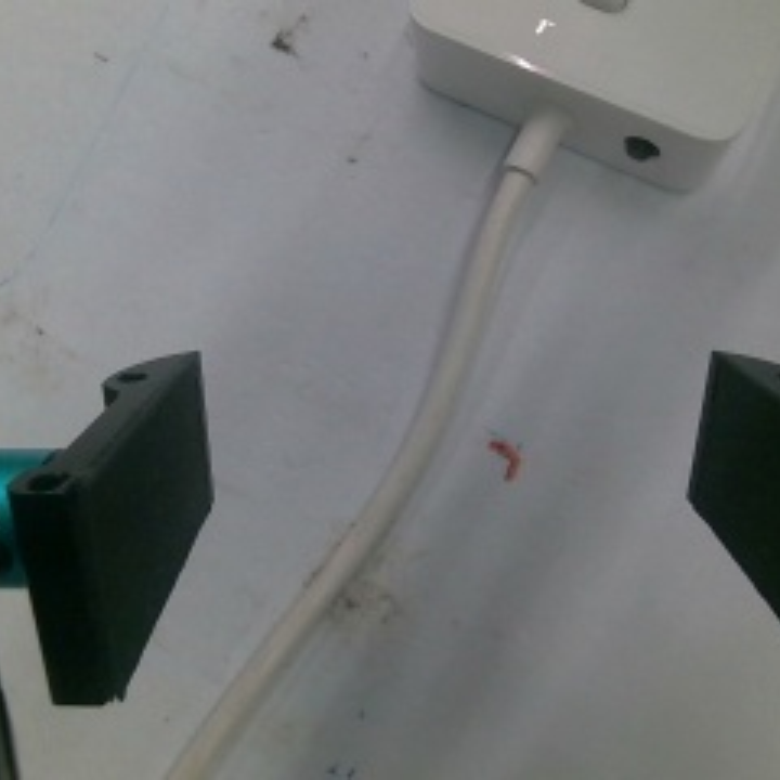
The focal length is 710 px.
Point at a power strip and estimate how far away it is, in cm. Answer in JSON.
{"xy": [661, 69], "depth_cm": 16.0}
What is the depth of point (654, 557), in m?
0.18
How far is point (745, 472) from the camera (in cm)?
10.0
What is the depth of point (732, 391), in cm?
10.7
